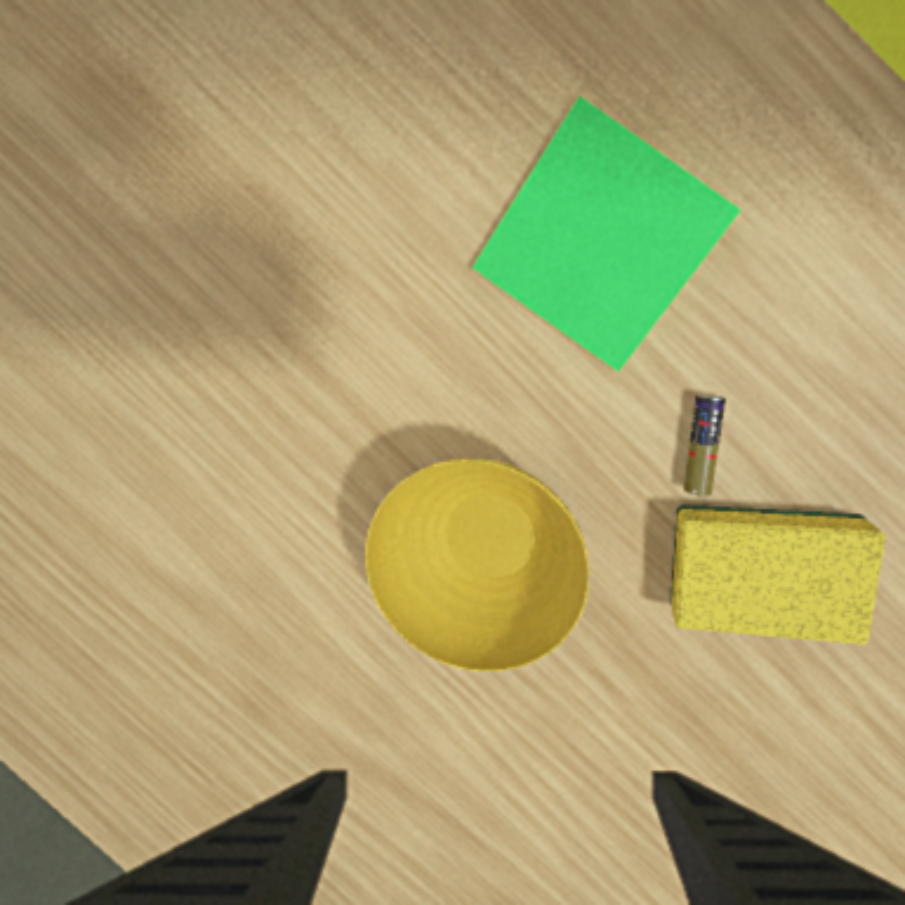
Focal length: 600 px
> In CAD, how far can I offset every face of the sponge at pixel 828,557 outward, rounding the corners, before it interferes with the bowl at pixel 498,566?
4.8 cm
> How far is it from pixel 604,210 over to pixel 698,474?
13.8 cm
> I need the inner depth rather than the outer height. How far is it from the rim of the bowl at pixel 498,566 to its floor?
4.5 cm
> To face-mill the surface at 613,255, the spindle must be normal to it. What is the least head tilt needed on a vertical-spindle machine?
0 degrees
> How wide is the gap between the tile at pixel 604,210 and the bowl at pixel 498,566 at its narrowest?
6.8 cm
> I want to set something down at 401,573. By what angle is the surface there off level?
57 degrees
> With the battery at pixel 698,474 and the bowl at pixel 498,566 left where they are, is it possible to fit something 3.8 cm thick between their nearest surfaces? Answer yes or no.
yes
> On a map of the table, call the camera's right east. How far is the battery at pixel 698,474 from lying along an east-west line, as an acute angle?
88 degrees
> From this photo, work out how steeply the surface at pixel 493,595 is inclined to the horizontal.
40 degrees
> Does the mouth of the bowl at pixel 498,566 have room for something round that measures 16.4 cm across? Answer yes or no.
no
